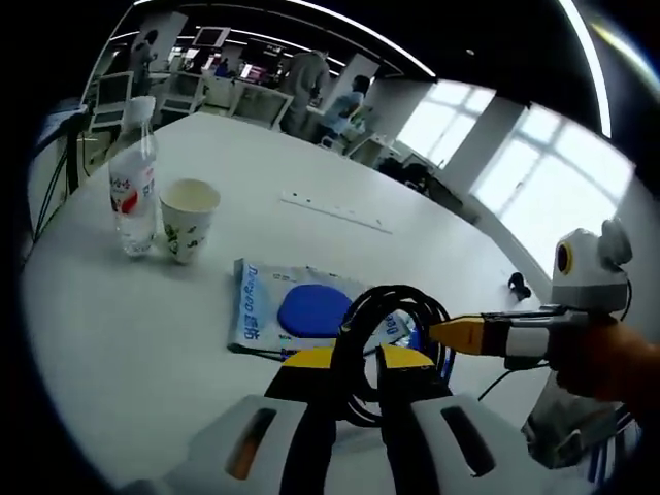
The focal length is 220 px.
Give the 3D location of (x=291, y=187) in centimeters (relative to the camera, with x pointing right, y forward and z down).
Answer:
(-13.8, 47.6, -15.6)

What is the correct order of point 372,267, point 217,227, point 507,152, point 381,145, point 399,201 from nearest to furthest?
point 217,227 < point 372,267 < point 399,201 < point 507,152 < point 381,145

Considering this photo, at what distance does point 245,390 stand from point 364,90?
115.63 inches

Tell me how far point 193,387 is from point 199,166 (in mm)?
425

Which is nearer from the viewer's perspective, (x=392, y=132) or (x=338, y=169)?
(x=338, y=169)

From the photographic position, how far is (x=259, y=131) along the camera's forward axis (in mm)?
706

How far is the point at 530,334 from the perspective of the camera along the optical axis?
0.098 metres

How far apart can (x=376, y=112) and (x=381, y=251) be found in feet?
18.700

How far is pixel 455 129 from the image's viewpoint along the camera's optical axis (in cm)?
289.0

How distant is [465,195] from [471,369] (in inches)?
111.54

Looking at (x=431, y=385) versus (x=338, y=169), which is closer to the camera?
(x=431, y=385)

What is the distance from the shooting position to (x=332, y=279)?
305 millimetres

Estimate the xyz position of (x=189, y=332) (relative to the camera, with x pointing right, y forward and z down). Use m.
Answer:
(-0.156, 0.158, 0.075)

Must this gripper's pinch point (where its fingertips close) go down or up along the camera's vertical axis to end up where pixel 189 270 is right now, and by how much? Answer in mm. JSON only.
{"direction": "up", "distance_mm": 32}

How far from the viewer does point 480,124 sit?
95.11 inches

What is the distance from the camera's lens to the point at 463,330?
13.7 centimetres

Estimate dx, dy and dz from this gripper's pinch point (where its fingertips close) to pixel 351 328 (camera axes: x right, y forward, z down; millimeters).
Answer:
(3, 10, -3)

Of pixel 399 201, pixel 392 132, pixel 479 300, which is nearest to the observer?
pixel 479 300

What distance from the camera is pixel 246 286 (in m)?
0.217

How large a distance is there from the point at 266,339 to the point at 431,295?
34.6cm

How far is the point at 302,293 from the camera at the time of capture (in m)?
0.260

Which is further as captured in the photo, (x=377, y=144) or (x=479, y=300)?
(x=377, y=144)

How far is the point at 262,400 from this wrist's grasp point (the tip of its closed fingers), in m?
0.071

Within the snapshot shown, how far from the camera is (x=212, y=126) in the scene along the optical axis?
1.818 feet

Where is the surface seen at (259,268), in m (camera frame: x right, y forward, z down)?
(-0.112, 0.250, 0.017)

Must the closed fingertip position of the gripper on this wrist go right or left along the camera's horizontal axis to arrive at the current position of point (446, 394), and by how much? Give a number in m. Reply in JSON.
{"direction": "right", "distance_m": 0.037}

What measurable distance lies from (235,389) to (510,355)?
0.725 feet
